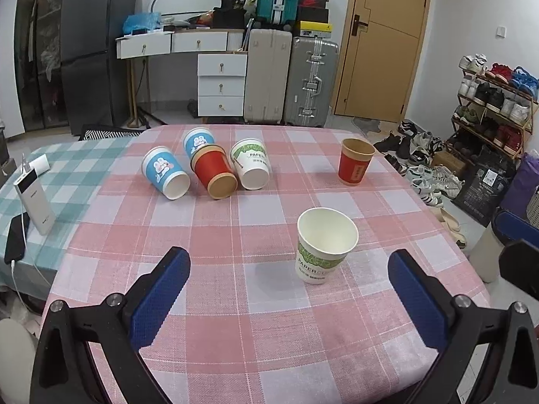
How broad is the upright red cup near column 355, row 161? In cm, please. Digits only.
6.2

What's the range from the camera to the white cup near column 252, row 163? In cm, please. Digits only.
42.9

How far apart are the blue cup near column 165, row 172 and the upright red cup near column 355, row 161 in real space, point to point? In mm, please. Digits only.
360

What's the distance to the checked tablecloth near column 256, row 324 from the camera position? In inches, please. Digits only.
9.5

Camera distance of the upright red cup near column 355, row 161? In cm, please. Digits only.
47.0

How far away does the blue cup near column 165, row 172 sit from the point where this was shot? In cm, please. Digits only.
37.1

